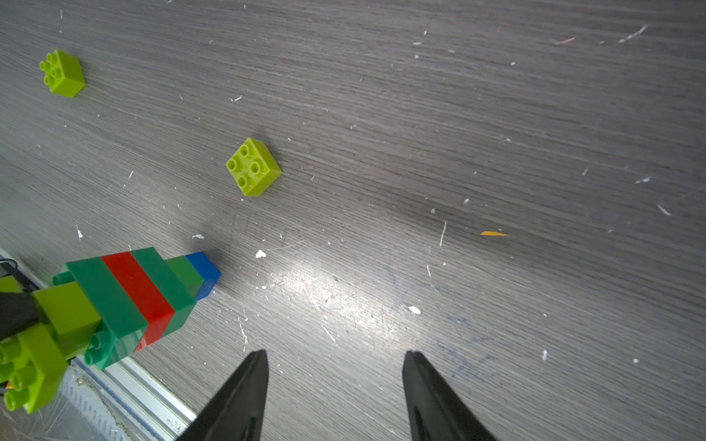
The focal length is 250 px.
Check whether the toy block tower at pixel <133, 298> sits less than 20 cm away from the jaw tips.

yes

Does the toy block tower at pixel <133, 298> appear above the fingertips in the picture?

yes

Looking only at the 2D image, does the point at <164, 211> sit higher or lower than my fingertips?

higher

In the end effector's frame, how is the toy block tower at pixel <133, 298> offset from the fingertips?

left 14.9 cm / down 3.6 cm / forward 7.1 cm

